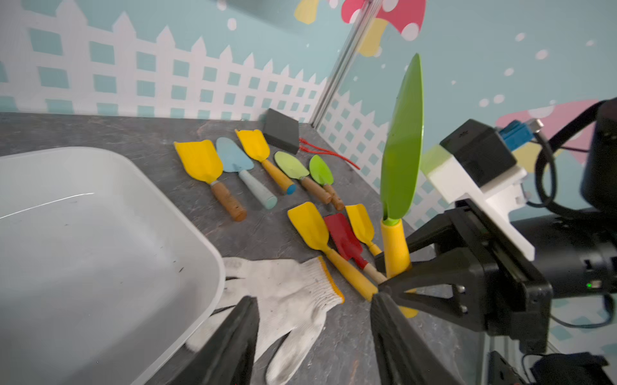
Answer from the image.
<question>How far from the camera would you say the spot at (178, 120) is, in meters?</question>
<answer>I'd say 0.473 m.</answer>
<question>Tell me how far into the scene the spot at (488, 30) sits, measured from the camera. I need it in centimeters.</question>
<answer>Roughly 50.2 cm.</answer>
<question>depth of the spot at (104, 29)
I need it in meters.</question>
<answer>It's roughly 0.348 m from the lens.</answer>
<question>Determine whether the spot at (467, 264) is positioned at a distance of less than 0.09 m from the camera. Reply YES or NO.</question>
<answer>NO</answer>
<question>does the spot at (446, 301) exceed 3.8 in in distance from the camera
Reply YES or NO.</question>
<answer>YES</answer>
